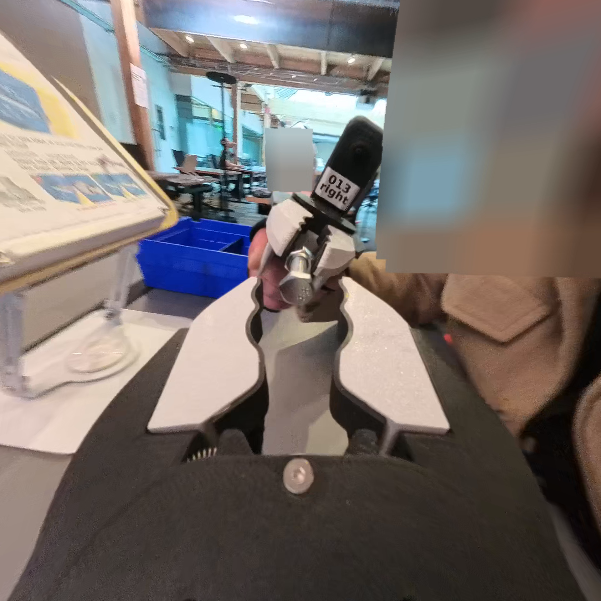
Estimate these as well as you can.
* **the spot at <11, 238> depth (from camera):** 18.5cm.
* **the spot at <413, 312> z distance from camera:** 45.0cm.
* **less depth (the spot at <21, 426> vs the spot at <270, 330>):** The spot at <21, 426>.
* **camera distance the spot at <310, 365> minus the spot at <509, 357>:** 8.8cm.
